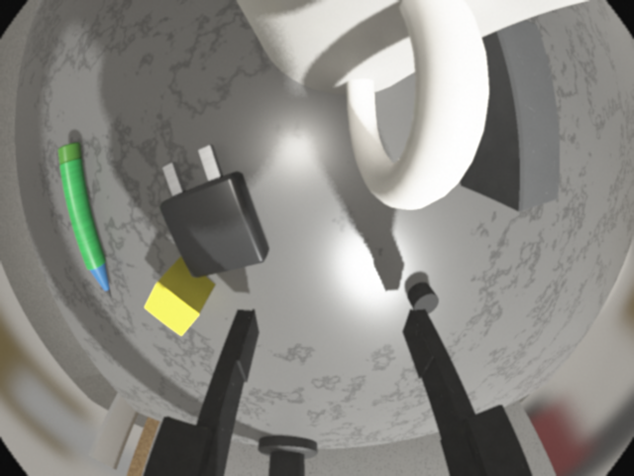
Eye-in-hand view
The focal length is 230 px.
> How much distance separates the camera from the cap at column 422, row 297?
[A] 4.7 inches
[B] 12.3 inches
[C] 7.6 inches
[A]
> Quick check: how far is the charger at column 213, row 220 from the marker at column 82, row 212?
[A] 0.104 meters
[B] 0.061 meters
[A]
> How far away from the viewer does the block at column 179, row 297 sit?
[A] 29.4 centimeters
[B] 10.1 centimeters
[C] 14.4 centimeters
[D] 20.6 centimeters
[B]
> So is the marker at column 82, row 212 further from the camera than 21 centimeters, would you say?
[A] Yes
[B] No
[B]
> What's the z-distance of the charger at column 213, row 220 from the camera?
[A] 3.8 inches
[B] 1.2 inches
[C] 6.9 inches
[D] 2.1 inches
[A]
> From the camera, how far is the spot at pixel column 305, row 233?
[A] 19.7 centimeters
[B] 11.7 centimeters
[B]
